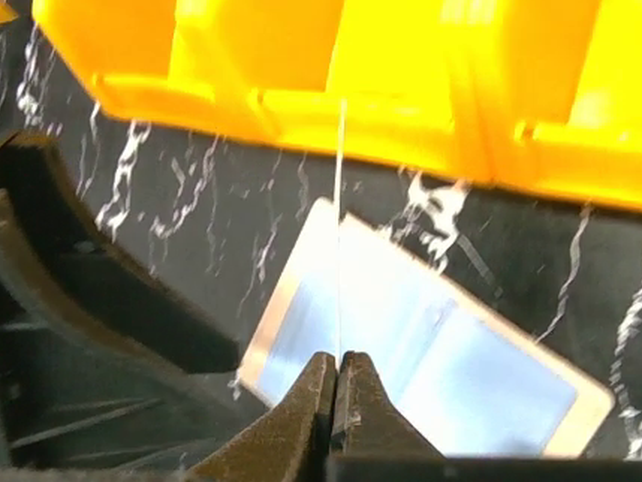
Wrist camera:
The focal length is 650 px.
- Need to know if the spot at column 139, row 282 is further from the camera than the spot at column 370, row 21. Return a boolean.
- false
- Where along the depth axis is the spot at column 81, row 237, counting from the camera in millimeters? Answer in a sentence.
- The depth is 254mm.
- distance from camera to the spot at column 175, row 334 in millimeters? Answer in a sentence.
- Its depth is about 274mm.
